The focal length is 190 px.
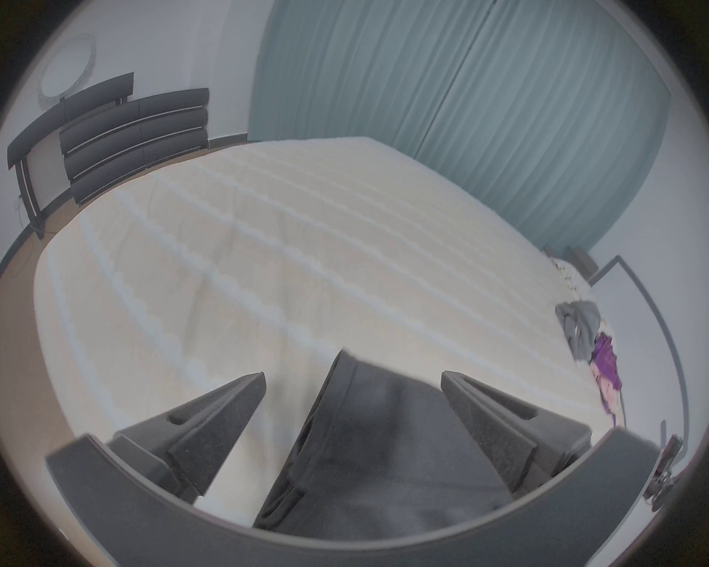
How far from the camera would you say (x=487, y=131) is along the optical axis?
0.888m

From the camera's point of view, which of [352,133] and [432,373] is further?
[352,133]

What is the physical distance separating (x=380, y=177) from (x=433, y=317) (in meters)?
0.450

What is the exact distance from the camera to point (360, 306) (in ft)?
0.681

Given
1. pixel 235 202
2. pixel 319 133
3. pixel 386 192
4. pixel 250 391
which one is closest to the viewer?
pixel 250 391

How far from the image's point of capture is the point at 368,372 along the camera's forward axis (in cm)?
16.4

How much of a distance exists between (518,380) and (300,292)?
0.334 meters

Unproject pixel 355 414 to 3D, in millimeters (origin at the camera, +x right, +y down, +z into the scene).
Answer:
(1, 103, 133)

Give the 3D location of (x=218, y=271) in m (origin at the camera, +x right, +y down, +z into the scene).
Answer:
(-0.138, -0.013, 0.172)

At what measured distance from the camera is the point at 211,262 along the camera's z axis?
0.175m

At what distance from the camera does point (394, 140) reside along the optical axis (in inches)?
46.12

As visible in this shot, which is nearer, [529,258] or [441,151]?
[529,258]

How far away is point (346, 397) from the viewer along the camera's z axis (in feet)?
0.468

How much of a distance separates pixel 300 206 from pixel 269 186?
81 millimetres

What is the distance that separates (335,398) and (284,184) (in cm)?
34.4

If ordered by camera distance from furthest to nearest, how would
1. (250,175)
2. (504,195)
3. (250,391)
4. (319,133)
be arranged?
(319,133) → (504,195) → (250,175) → (250,391)

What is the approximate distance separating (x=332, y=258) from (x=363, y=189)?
254mm

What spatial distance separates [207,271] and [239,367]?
0.343 ft

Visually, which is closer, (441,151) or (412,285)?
(412,285)

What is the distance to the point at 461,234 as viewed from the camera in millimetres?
451

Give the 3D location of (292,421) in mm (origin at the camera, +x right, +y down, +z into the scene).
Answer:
(-46, 103, 121)

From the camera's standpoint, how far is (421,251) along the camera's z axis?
321mm

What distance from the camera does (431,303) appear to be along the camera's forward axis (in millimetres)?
248
